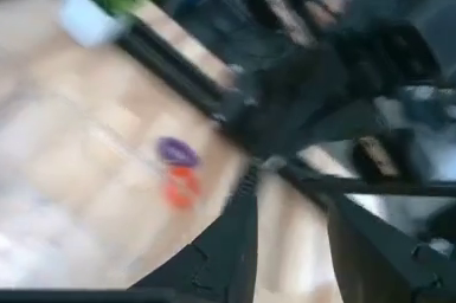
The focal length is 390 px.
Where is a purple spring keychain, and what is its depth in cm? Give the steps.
Position in the image: (178, 154)
Edge pixels: (158, 150), (196, 154)
Size in pixels = √((196 - 158)² + (154 - 150)²) = 38 px
True size ≈ 5.3 cm
Depth = focal length · true size / size in pixels = 390 · 5.3 / 38 = 54.4 cm
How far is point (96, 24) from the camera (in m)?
0.489
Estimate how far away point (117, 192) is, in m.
0.409
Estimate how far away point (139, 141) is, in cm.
47.8
